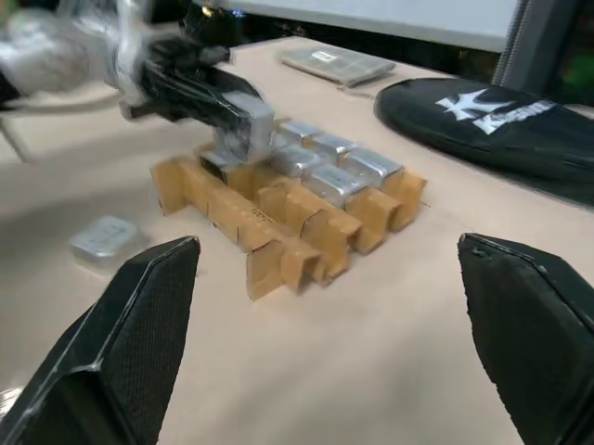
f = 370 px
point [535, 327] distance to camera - 0.067 m
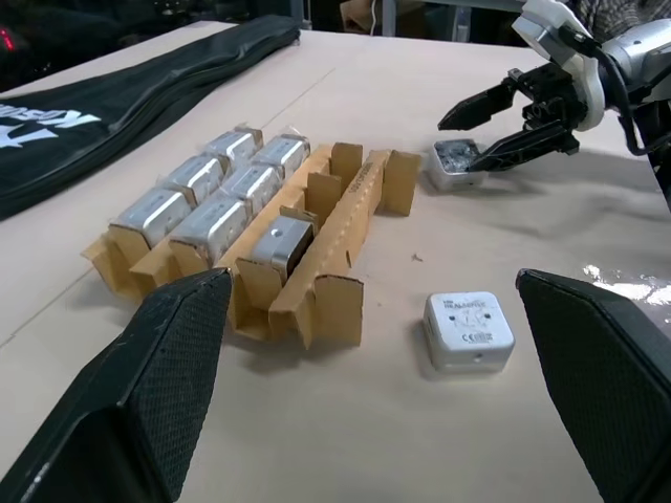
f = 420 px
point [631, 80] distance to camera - 0.309 m
